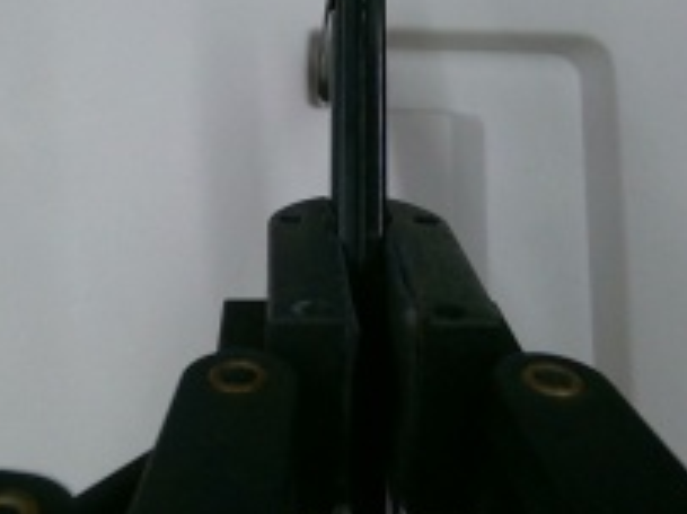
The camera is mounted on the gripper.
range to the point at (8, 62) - 171 millimeters
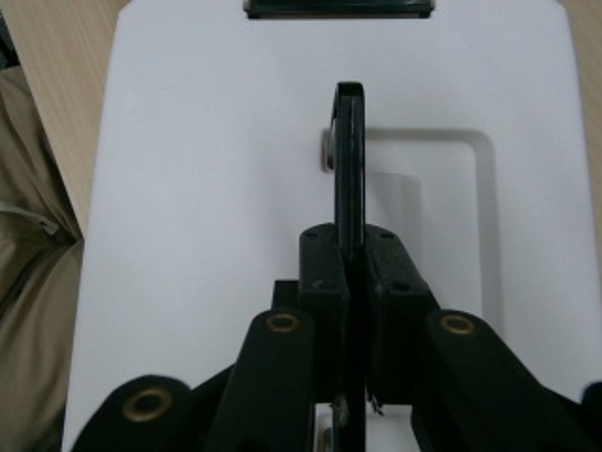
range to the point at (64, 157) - 333 millimeters
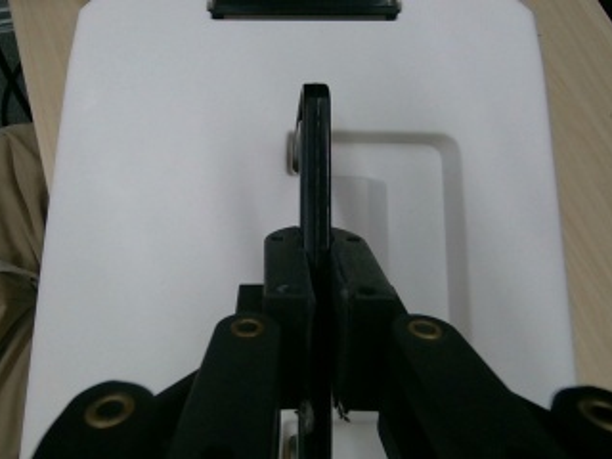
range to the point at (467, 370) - 62 millimeters
